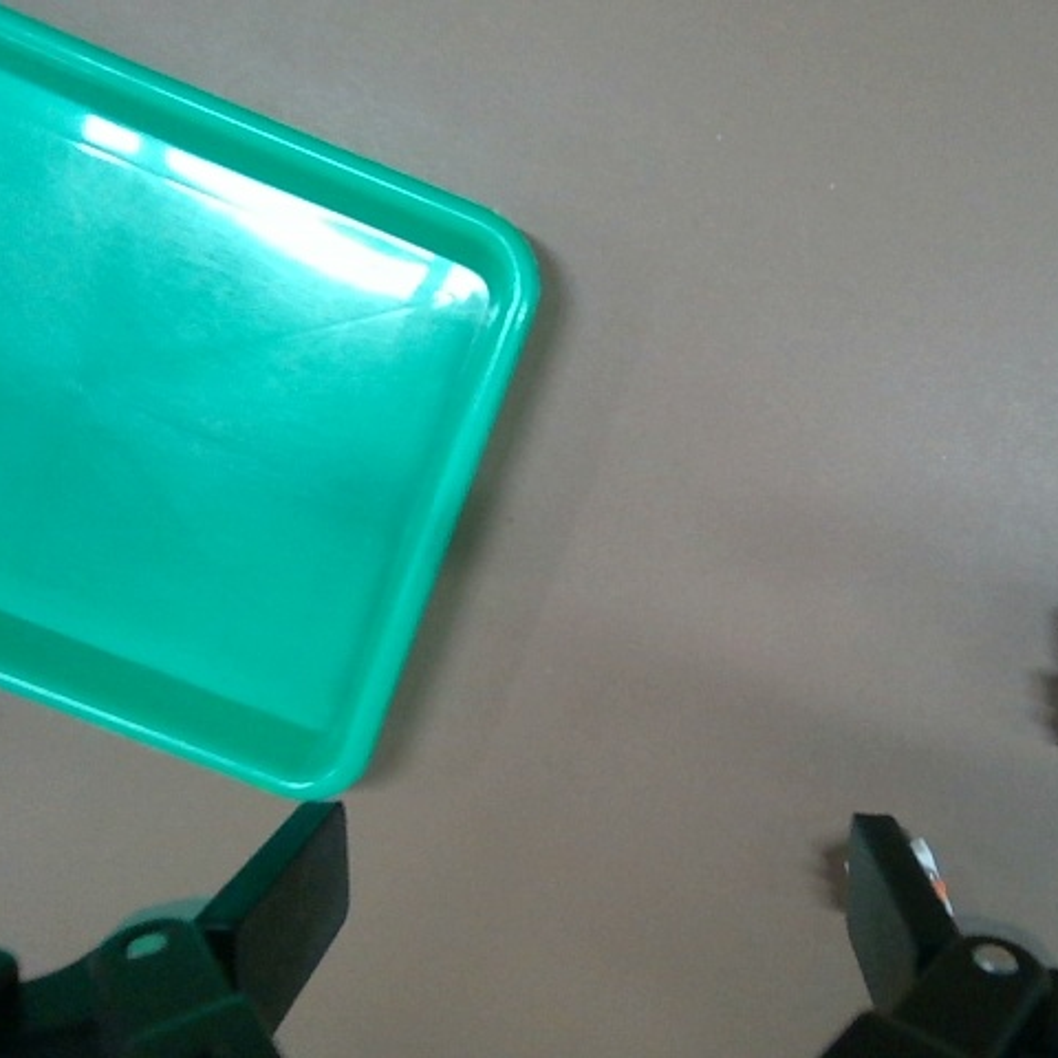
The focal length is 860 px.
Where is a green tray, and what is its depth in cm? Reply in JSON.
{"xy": [184, 422], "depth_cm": 35.0}
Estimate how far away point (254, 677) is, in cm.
37.0
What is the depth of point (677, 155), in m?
0.329
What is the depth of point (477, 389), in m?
0.321
